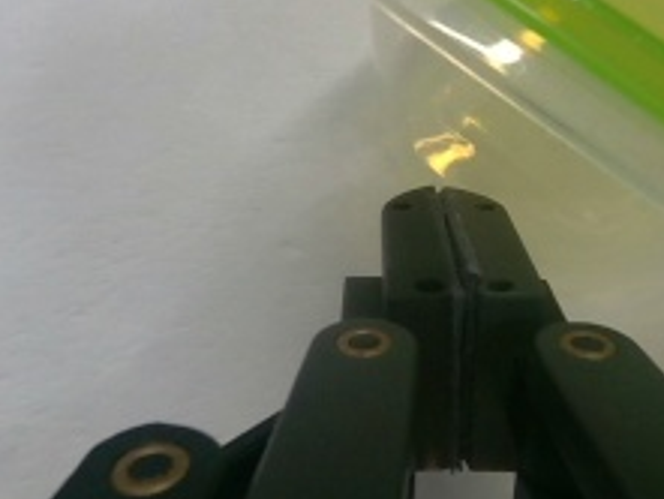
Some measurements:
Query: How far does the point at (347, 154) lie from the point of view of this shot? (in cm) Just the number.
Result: 12.6
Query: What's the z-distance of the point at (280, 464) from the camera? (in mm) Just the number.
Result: 59
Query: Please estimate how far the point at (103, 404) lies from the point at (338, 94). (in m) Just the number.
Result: 0.071
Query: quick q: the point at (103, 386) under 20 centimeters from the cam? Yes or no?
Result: Yes.
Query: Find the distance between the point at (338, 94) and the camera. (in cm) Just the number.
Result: 13.1
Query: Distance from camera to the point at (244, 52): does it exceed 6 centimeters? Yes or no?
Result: Yes.
